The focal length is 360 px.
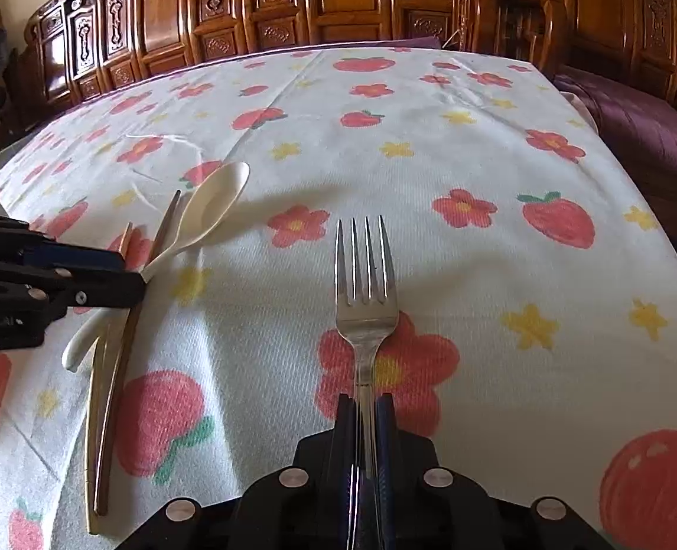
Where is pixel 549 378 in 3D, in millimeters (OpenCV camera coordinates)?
(85, 40, 125)

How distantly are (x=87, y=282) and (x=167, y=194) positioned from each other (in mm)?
134

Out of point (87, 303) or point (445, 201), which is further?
point (445, 201)

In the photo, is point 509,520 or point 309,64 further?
point 309,64

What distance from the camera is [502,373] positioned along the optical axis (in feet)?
0.42

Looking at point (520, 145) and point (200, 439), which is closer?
point (200, 439)

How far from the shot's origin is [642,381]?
0.12m

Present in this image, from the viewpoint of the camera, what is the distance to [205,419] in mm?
129

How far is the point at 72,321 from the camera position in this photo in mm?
175

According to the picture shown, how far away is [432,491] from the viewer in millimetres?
68

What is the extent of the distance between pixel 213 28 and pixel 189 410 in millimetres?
1359

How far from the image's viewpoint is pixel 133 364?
14.9cm

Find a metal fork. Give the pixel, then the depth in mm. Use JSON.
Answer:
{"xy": [367, 298], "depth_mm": 153}

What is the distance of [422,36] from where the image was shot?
3.117ft

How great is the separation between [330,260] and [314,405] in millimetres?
75

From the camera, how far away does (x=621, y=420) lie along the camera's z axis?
0.348ft

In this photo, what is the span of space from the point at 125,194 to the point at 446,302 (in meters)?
0.26

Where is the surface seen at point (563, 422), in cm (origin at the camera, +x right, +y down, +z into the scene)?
(8.6, 5.4, 11.2)
